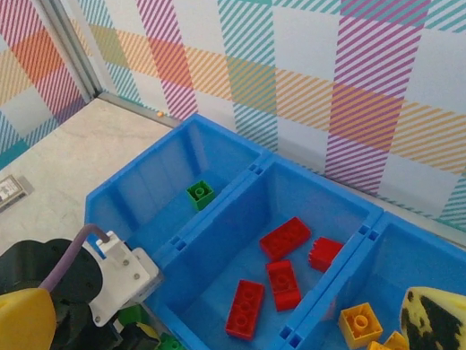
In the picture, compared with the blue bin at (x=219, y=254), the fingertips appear lower.
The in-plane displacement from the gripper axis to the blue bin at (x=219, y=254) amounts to 1 cm to the left and 22 cm down.
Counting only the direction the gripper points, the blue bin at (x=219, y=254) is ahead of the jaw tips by 29 cm.
